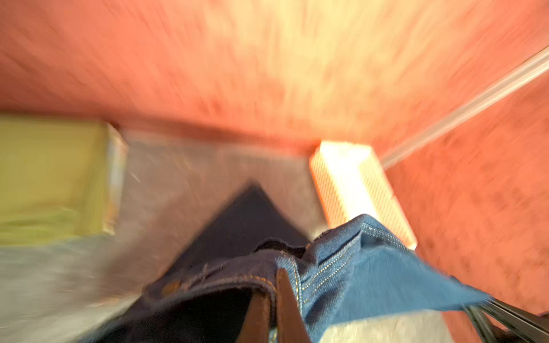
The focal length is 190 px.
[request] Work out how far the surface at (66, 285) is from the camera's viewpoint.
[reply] 30.3 centimetres
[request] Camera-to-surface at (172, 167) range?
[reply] 46.3 centimetres
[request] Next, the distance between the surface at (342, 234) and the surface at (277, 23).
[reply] 32.3 centimetres
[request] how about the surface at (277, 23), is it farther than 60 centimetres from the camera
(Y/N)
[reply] N
